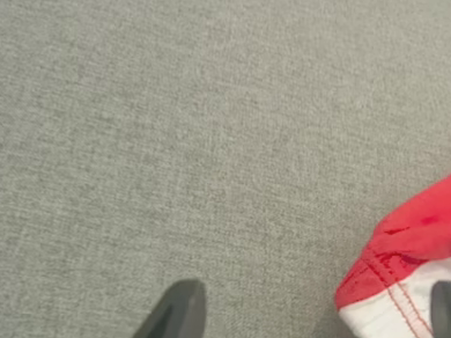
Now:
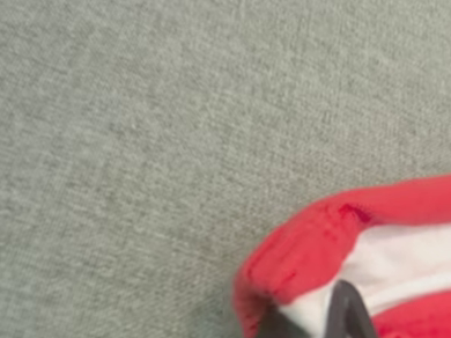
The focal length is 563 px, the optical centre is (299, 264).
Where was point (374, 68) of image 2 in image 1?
out of view
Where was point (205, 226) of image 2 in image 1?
out of view
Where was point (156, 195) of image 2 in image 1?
out of view
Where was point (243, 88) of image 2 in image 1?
out of view
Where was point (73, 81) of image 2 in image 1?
out of view
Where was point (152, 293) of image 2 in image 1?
out of view
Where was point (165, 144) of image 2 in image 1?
out of view
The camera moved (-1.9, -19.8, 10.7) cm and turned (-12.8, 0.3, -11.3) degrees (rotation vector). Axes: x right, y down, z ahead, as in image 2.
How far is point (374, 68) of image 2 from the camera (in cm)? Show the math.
In image 1: out of view, so can't triangulate
Depth by eye ≈ 16.3 cm
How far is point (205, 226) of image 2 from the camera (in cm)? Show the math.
In image 1: out of view, so can't triangulate
Depth by eye ≈ 12.0 cm
